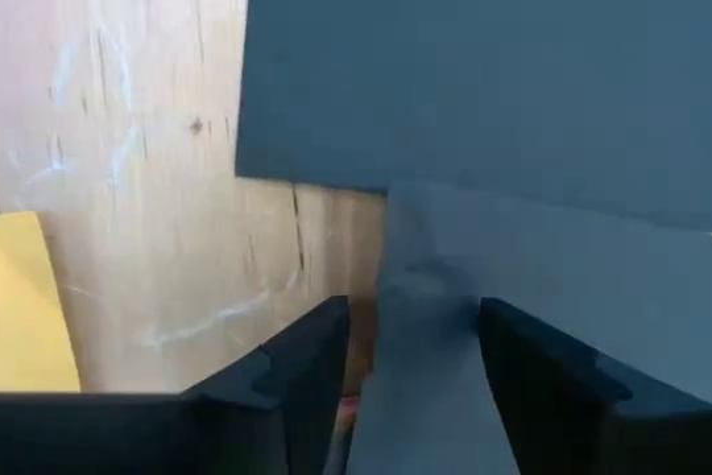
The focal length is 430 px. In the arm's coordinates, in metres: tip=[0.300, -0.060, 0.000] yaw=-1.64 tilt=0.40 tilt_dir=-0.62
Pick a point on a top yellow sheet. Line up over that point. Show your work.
Top yellow sheet: at (11, 345)
Where the gripper would land: (416, 316)
Gap right in the picture: about -0.094 m
Gap up in the picture: about -0.004 m
Picture right, in the arm's axes = (cos(yaw), sin(yaw)) = (cos(-1.64), sin(-1.64)) = (-0.069, -0.998)
Picture up, in the arm's axes = (-sin(yaw), cos(yaw)) = (0.998, -0.069)
Move = gap right * picture right + gap up * picture up = -0.094 * (-0.069, -0.998) + (-0.004) * (0.998, -0.069) = (0.002, 0.094) m
Goal = tip + move = (0.300, -0.060) + (0.002, 0.094) = (0.302, 0.034) m
Length of the move = sqrt(0.002^2 + 0.094^2) = 0.094 m
Lined up before moving (within 0.02 m)? 0.094 >= 0.02, so no
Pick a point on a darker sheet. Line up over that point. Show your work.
Darker sheet: at (605, 106)
Where the gripper would land: (416, 316)
Gap right in the picture: about 0.051 m
Gap up in the picture: about 0.056 m
Picture right, in the arm's axes = (cos(yaw), sin(yaw)) = (cos(-1.64), sin(-1.64)) = (-0.069, -0.998)
Picture up, in the arm's axes = (-sin(yaw), cos(yaw)) = (0.998, -0.069)
Move = gap right * picture right + gap up * picture up = 0.051 * (-0.069, -0.998) + 0.056 * (0.998, -0.069) = (0.052, -0.055) m
Goal = tip + move = (0.300, -0.060) + (0.052, -0.055) = (0.352, -0.115) m
Length of the move = sqrt(0.052^2 + (-0.055)^2) = 0.076 m
Lined up before moving (within 0.02 m)? 0.076 >= 0.02, so no
